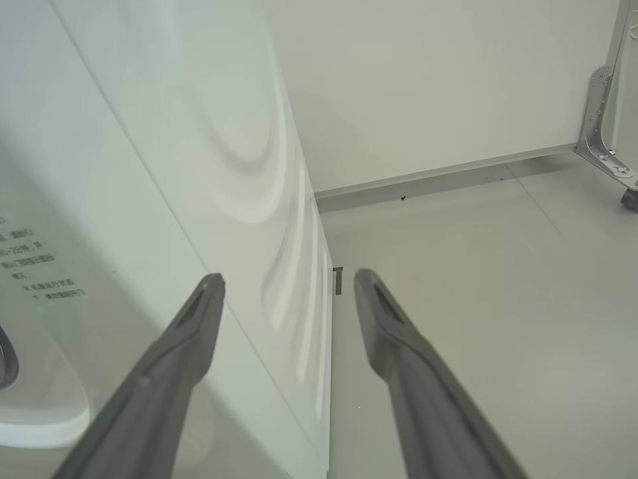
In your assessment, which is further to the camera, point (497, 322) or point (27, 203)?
point (497, 322)

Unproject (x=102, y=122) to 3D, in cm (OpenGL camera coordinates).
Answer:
(-9.4, 5.1, -13.2)

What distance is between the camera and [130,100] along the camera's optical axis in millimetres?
151

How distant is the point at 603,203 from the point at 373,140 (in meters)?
0.495

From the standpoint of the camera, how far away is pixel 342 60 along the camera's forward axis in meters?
0.635

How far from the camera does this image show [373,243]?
78.4cm

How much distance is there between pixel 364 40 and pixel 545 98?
401mm

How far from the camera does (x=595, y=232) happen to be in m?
0.658

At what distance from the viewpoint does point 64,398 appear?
0.255m

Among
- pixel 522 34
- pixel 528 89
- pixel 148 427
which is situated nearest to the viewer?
pixel 148 427

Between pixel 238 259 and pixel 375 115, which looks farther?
pixel 375 115

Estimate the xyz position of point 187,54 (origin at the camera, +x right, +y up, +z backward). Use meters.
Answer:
(-0.088, 0.125, -0.210)

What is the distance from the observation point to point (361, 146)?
0.751m

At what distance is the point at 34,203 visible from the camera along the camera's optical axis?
0.359 ft

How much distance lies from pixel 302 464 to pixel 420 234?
558mm

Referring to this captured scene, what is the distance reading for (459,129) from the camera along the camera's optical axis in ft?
2.414

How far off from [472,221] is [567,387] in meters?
0.384

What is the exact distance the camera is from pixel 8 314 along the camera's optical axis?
0.186m

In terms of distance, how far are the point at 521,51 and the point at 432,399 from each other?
2.572ft

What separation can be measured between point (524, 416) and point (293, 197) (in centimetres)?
42.1

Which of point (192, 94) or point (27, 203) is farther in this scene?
point (192, 94)

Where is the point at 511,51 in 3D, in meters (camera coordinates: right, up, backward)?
(0.367, 0.359, -0.640)

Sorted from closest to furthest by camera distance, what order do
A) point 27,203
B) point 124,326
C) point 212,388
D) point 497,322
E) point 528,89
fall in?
point 27,203 → point 124,326 → point 212,388 → point 497,322 → point 528,89
